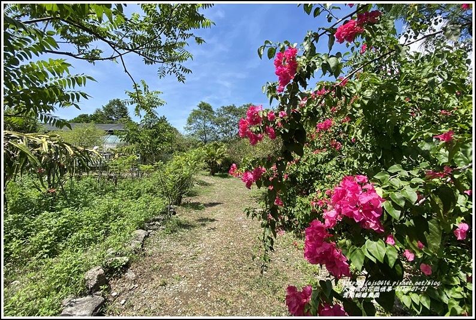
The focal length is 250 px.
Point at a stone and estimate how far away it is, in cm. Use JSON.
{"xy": [84, 306], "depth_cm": 221.2}
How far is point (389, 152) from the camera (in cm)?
160.7
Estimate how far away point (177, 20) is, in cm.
222.3
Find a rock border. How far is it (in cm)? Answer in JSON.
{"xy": [100, 275], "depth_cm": 262.0}
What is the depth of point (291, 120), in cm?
161.6
